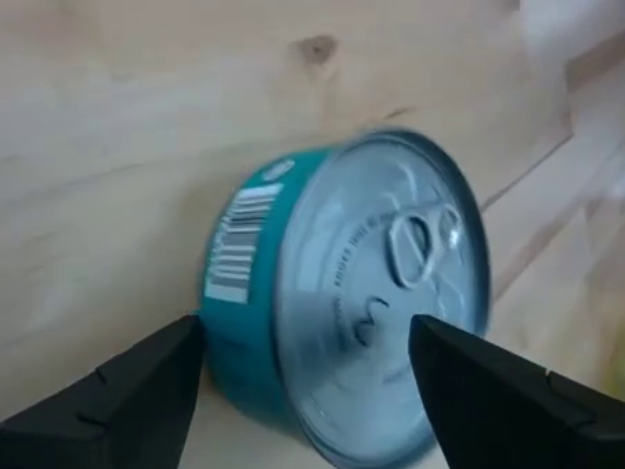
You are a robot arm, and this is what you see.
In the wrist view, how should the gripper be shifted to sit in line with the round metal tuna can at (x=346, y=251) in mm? 8 mm right; 21 mm up.
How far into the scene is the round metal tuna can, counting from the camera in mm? About 103 mm.
